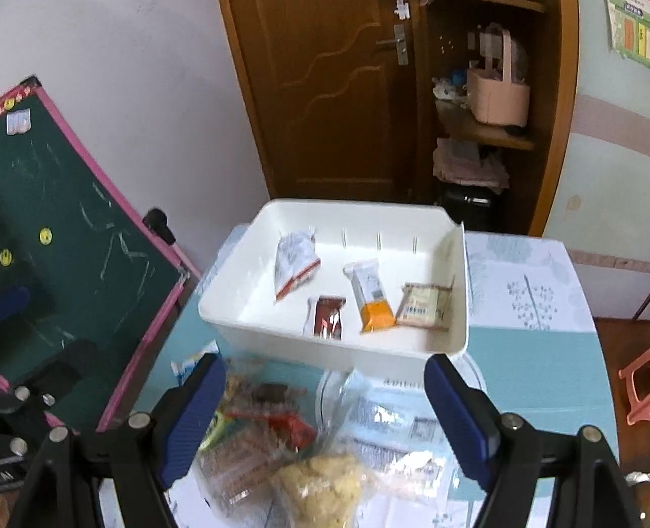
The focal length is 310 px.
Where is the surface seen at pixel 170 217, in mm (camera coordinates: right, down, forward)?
(-585, -180, 1063)

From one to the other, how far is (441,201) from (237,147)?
99.5 cm

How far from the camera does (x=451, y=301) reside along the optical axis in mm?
394

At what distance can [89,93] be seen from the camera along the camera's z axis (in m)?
0.612

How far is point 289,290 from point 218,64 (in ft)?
4.169

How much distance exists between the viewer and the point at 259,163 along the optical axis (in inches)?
65.30

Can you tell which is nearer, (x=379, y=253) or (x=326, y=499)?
(x=326, y=499)

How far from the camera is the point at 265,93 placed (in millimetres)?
1379

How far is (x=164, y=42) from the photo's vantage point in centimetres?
82.3

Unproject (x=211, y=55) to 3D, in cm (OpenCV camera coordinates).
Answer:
(-50.5, -94.2, 109.5)

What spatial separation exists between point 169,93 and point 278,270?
956mm

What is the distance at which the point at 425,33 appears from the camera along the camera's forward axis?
38.45 inches

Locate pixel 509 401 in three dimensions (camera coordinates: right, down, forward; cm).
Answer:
(22.0, 16.1, 29.4)

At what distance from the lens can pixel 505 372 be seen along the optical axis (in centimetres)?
32.2

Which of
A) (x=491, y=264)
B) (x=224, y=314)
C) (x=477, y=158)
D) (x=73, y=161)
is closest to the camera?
(x=224, y=314)

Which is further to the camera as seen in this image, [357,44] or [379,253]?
[357,44]

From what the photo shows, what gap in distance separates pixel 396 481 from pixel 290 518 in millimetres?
107

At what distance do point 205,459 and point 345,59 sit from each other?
1463 millimetres

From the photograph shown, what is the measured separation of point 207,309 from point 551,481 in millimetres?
471

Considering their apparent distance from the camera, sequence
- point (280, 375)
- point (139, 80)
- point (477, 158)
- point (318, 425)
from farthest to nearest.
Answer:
point (477, 158), point (139, 80), point (280, 375), point (318, 425)

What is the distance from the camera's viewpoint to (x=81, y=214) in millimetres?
514

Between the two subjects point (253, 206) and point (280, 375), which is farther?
point (253, 206)

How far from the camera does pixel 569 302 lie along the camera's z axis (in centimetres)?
37.0
